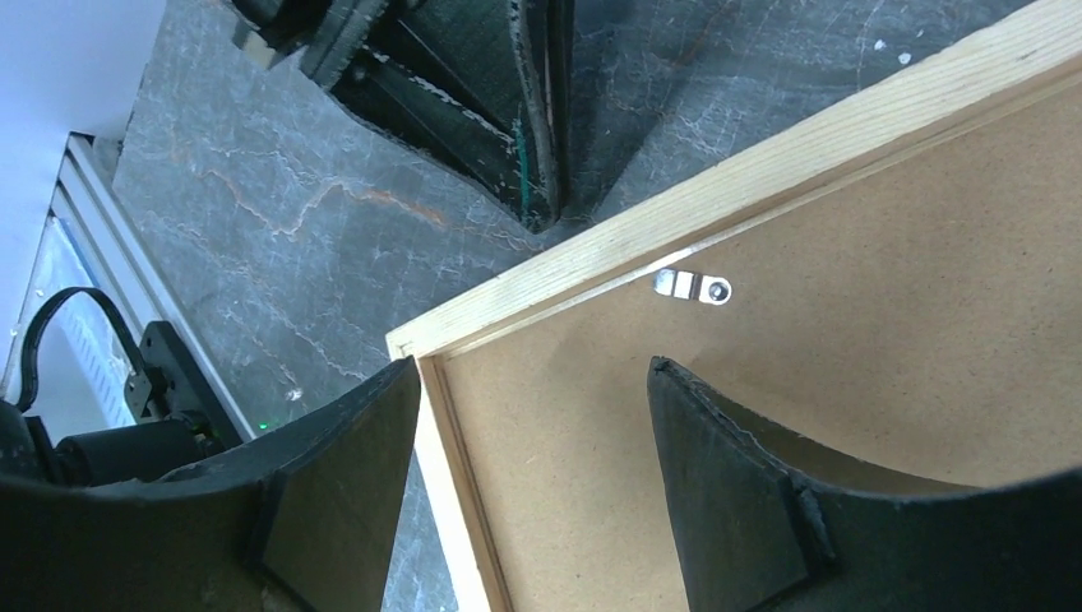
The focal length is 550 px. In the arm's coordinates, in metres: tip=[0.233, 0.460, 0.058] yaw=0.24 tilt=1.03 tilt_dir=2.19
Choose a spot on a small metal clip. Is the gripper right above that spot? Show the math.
Small metal clip: pixel (689, 286)
Where the gripper would land: (593, 362)
Offset right in the image: about 0.033 m
Offset up in the image: about 0.024 m
Image right, in the arm's axes = (cos(yaw), sin(yaw)) = (cos(0.24), sin(0.24)) = (0.971, 0.238)
Image up, in the arm's axes = (-sin(yaw), cos(yaw)) = (-0.238, 0.971)
Move = offset right * image right + offset up * image up = 0.033 * (0.971, 0.238) + 0.024 * (-0.238, 0.971) = (0.026, 0.031) m
Goal = tip + move = (0.233, 0.460) + (0.026, 0.031) = (0.259, 0.491) m
Distance to move = sqrt(0.026^2 + 0.031^2) = 0.040 m
Lined up (within 0.02 m)? 0.040 >= 0.02, so no
